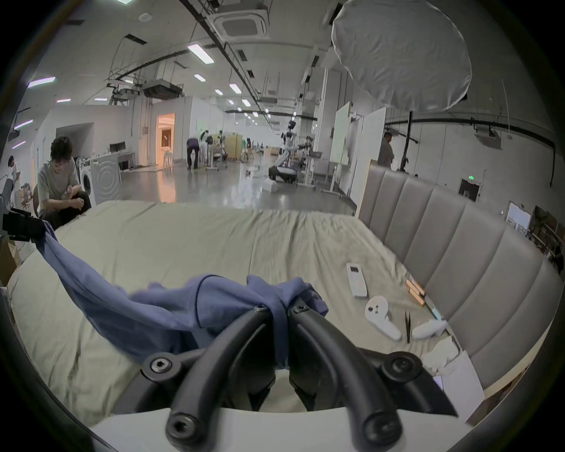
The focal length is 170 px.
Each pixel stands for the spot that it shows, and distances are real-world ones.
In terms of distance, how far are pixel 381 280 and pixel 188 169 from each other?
594.7 centimetres

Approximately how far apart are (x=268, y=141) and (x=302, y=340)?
282.51 inches

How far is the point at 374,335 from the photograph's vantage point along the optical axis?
313 millimetres

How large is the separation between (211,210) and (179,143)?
6723 millimetres

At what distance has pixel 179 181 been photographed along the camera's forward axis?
3.486m

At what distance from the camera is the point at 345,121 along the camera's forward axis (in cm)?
308.1

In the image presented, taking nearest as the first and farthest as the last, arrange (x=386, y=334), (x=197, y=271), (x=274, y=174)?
(x=386, y=334) → (x=197, y=271) → (x=274, y=174)

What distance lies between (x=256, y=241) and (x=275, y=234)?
0.096m

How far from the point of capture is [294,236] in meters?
0.707

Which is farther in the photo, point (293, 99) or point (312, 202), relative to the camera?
point (293, 99)

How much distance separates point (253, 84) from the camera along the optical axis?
213.93 inches

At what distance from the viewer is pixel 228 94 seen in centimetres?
545.7

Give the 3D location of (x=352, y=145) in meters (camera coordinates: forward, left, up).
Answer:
(3.163, -1.522, 1.766)

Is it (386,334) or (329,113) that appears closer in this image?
(386,334)

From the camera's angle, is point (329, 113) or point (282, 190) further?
point (329, 113)

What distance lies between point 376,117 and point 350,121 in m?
1.474

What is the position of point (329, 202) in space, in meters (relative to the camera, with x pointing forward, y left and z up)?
(2.997, -0.859, 0.445)

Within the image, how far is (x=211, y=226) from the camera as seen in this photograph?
0.704 metres

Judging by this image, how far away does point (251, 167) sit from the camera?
5346mm

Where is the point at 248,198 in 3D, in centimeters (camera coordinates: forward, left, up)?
(271.9, 57.0, 46.9)

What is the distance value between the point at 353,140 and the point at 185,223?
3.659m

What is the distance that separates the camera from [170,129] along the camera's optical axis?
5132mm

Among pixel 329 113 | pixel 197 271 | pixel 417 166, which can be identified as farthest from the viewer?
pixel 417 166
